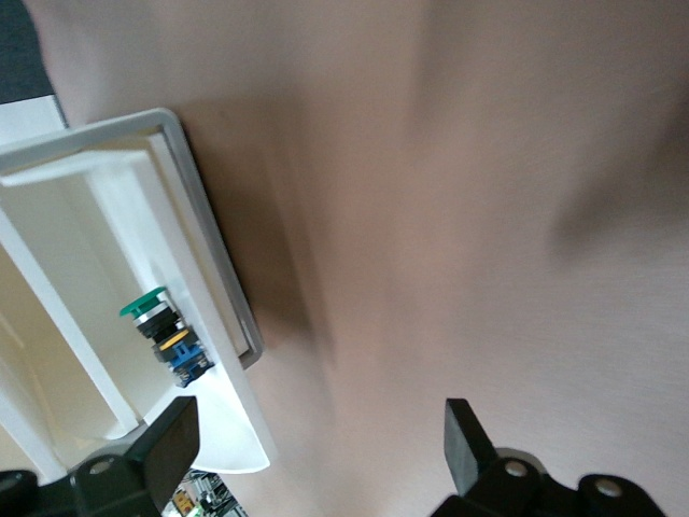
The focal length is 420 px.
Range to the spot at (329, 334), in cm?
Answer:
34.8 cm
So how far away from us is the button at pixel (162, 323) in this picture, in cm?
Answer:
32.7 cm
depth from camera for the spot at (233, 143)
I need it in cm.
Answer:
32.6 cm
